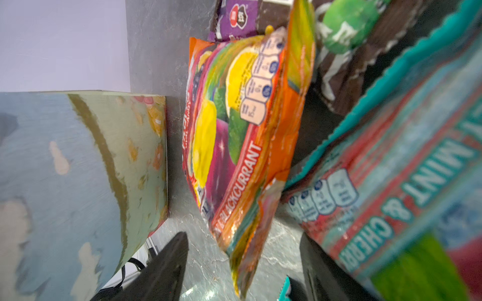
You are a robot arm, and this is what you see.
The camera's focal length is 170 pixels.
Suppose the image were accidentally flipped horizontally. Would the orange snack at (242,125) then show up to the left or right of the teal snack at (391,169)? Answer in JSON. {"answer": "right"}
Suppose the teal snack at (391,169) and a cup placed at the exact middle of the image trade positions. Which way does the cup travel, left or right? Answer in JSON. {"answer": "right"}
